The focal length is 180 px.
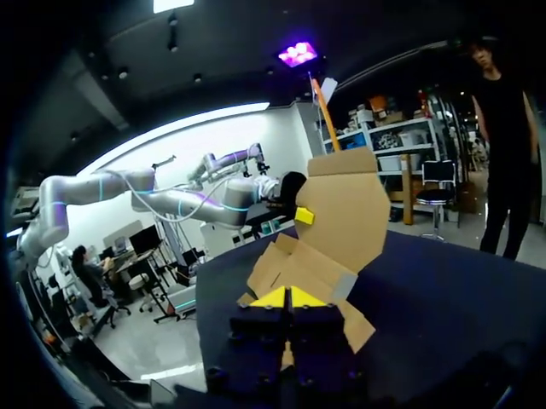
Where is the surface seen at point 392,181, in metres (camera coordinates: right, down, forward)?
(1.857, -0.644, 2.662)

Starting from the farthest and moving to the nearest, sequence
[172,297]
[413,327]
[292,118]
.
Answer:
[292,118] > [172,297] > [413,327]

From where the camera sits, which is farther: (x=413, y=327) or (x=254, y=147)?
(x=254, y=147)

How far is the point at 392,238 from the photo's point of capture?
53.6 centimetres

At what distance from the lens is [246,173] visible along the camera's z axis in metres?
2.255

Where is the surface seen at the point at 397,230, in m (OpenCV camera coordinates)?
(1.456, 0.151, 2.016)

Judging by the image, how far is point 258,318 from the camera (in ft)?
0.233

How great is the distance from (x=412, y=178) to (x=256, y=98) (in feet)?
10.473

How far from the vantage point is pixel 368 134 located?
2.400m

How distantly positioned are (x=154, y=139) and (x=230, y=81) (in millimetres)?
1824

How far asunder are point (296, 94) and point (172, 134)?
267.3 cm

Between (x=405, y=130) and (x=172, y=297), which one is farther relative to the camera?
(x=405, y=130)

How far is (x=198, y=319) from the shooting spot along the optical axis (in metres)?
0.387

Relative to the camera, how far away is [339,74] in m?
2.431

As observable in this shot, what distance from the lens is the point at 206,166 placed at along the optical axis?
4.149 feet

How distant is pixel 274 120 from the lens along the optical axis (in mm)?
3367

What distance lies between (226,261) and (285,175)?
498 mm

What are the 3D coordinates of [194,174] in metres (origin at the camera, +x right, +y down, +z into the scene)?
(-0.832, -0.406, 1.434)

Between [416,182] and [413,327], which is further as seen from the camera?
[416,182]

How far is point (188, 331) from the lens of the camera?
4.089 ft

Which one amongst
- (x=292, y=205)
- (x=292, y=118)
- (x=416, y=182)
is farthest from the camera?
(x=292, y=118)

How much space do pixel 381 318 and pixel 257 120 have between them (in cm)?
376.5

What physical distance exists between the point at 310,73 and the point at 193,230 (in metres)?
2.958
